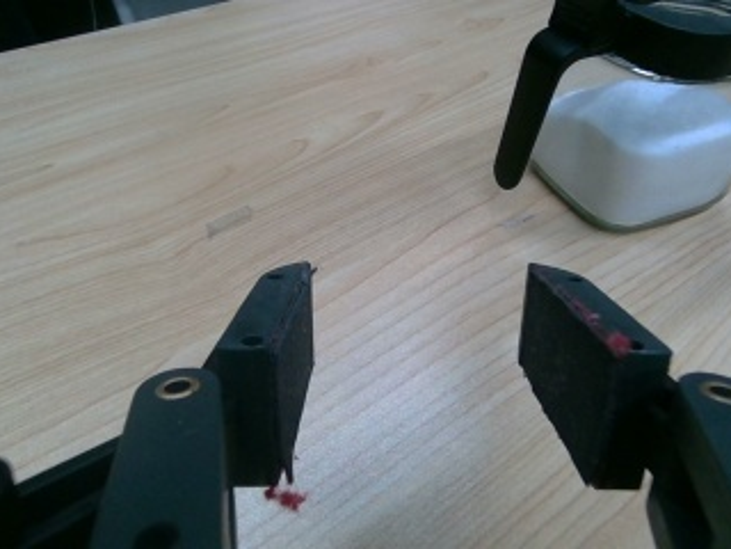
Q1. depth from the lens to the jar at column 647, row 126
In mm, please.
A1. 181 millimeters.

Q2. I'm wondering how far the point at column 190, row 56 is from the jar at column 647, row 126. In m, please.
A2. 0.30 meters.

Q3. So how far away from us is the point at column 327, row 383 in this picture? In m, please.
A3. 0.16 meters.

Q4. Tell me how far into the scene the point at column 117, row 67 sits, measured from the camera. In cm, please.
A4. 33 centimeters.

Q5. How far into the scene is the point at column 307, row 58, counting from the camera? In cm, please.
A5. 34 centimeters.

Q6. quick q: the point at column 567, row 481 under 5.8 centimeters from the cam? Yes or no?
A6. No.

